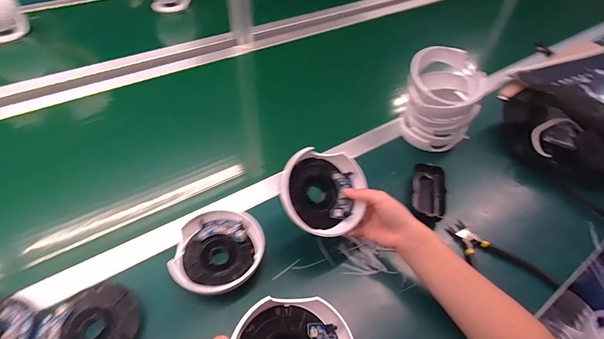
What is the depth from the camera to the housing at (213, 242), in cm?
43.7
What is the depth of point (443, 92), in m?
0.54
